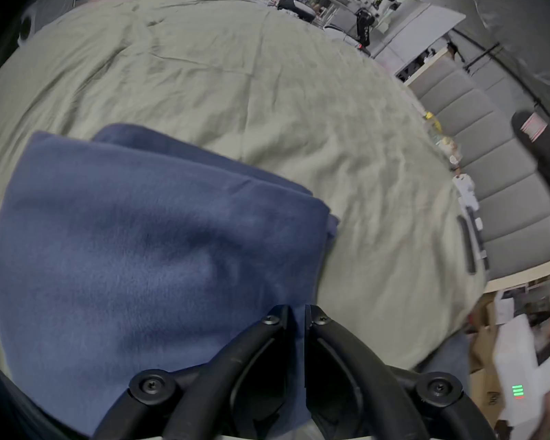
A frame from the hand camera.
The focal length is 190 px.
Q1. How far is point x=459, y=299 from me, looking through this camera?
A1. Relative to the camera, point x=459, y=299 sits at a depth of 0.244 m.

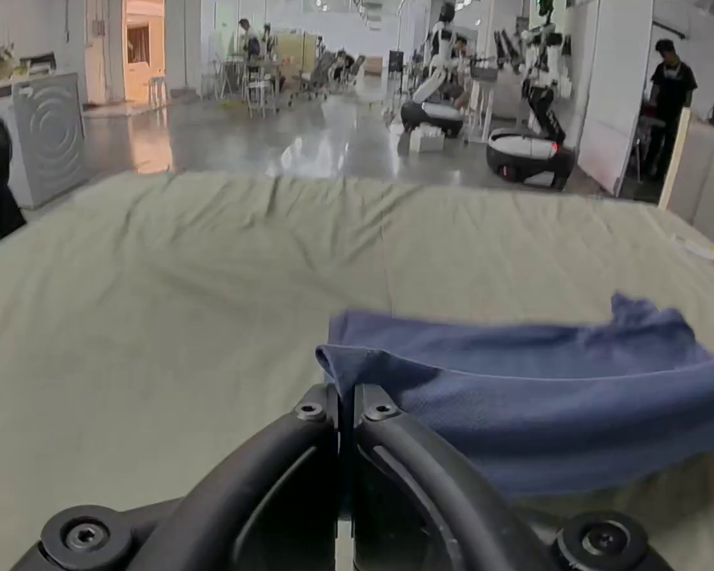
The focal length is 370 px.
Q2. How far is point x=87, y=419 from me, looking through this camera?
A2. Relative to the camera, point x=87, y=419 sits at a depth of 0.356 m.

